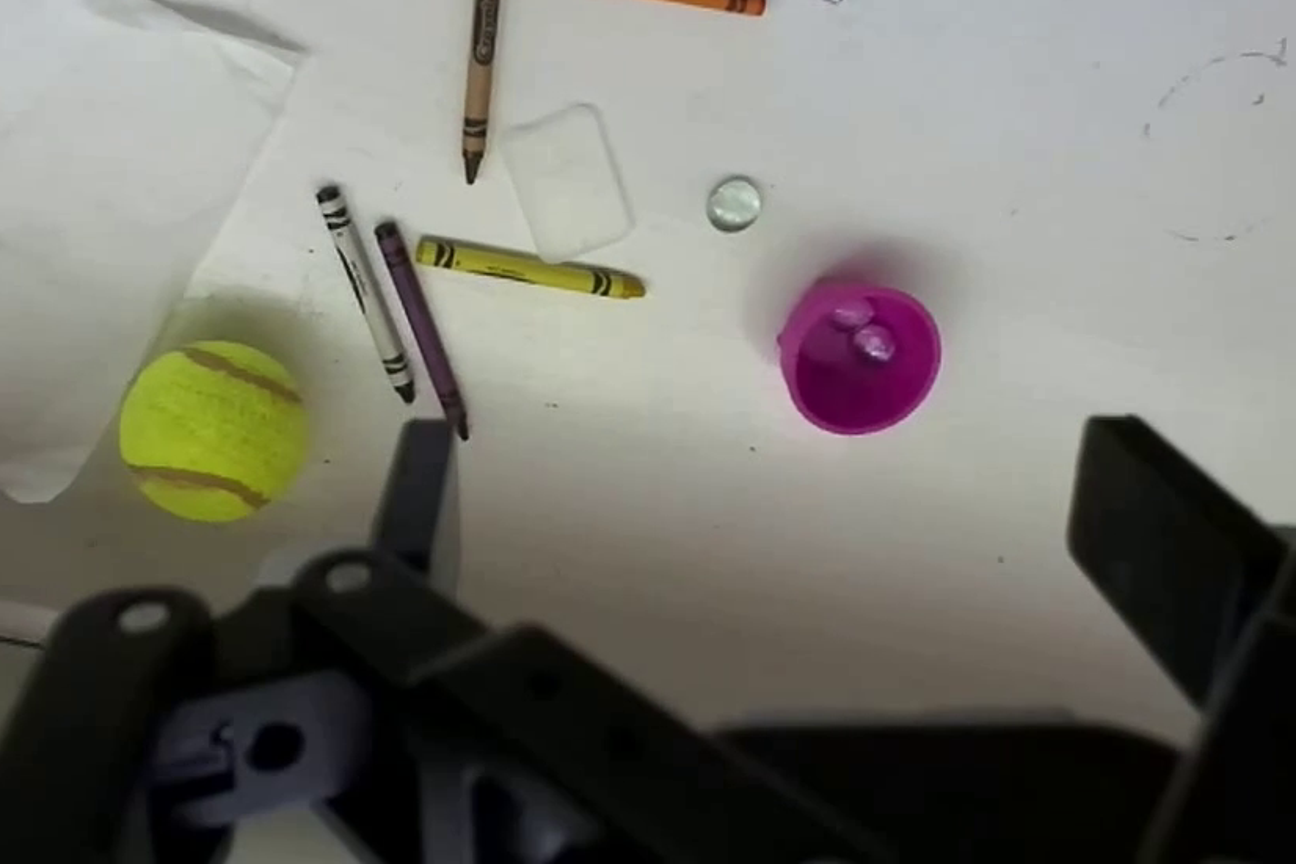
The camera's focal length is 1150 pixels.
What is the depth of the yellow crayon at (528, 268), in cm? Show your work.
True span ≈ 8.6 cm
Edge pixels: (416, 249), (645, 289)
Span in the image = √((645 − 416)² + (289 − 249)²) = 232 px
Depth = focal length × true span / span in the image = 1150 × 8.6 / 232 = 42.6 cm
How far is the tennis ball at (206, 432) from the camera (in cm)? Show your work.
True span ≈ 6.0 cm
Edge pixels: (120, 432), (306, 432)
Span in the image = 306 − 120 = 186 px
Depth = focal length × true span / span in the image = 1150 × 6.0 / 186 = 37.1 cm
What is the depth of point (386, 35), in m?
0.393
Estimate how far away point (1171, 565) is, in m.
0.135
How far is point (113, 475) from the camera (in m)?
0.445
